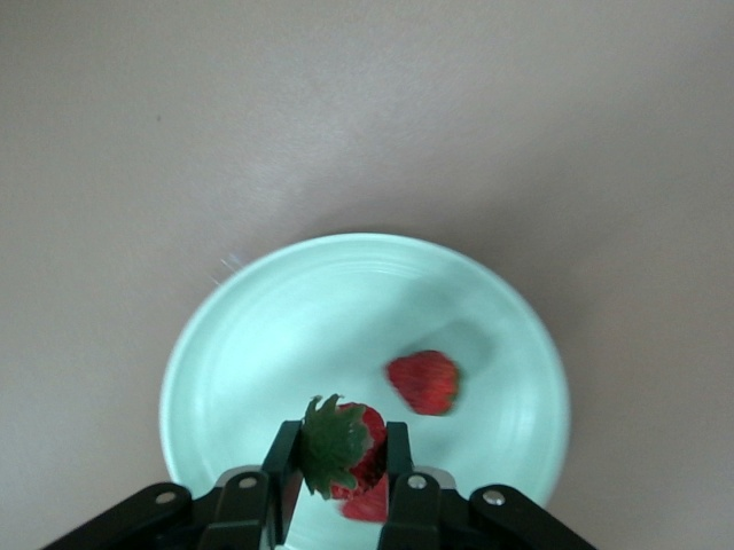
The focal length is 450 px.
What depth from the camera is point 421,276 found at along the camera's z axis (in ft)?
0.701

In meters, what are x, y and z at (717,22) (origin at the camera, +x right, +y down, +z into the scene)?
(0.164, -0.122, 0.210)

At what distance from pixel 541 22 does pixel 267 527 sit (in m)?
0.232

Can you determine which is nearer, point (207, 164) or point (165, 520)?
point (165, 520)

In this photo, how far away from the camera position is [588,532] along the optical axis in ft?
0.840

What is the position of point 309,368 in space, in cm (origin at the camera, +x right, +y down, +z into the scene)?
(-3.1, 4.5, 22.8)

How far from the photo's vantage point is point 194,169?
21.3cm

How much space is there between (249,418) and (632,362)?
206mm

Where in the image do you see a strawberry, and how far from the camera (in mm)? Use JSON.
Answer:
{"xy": [343, 446], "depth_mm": 139}

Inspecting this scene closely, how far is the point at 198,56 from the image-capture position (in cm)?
20.4

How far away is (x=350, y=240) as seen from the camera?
20.3 centimetres

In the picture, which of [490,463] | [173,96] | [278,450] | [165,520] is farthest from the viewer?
[490,463]

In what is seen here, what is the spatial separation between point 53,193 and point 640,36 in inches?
11.47

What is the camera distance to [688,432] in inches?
9.71

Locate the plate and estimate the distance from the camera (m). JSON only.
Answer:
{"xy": [264, 332], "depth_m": 0.220}

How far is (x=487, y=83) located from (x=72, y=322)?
238 millimetres

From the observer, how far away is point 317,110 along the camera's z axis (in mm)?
211

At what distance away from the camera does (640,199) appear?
22.3 centimetres
